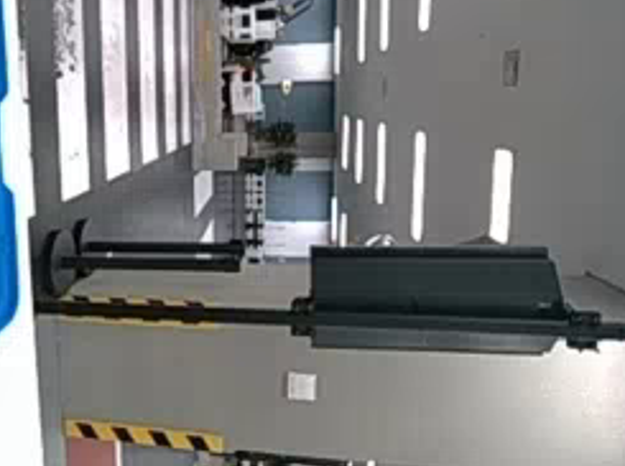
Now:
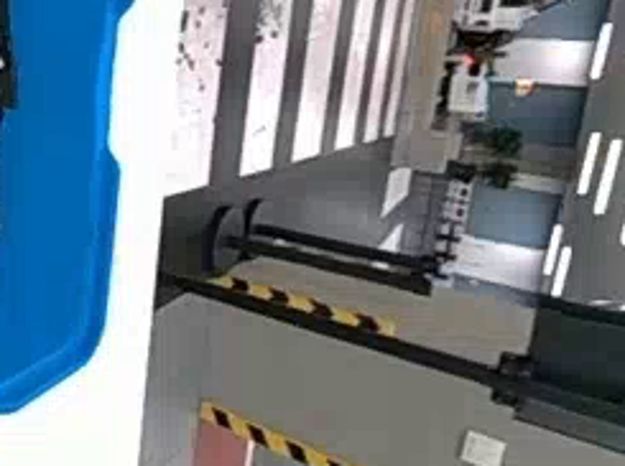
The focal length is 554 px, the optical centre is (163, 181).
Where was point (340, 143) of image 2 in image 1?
[147, 157]
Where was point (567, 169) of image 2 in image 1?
[332, 149]
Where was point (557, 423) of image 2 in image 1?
[339, 341]
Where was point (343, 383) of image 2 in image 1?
[186, 364]
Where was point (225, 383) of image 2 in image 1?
[85, 395]
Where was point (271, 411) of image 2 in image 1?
[131, 408]
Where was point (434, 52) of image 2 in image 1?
[212, 65]
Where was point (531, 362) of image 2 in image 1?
[314, 299]
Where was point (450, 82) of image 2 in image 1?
[229, 89]
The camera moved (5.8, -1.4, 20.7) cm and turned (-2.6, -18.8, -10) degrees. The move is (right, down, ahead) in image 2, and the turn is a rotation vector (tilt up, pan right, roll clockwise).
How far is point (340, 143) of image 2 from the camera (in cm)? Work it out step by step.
Match in image 1: (147, 157)
Lens distortion: small
Without the rotation = (147, 157) rotated by (2.6, 18.8, 10) degrees = (340, 144)
Parallax in y = 144 - 143 = 1 px, too small to triangulate
Estimated depth: about 412.1 cm
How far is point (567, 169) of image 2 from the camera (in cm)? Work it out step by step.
Match in image 1: (332, 149)
Lens distortion: small
Without the rotation = (332, 149) rotated by (2.6, 18.8, 10) degrees = (568, 169)
Parallax in x = 568 - 567 = 1 px, too small to triangulate
Estimated depth: about 1047.5 cm
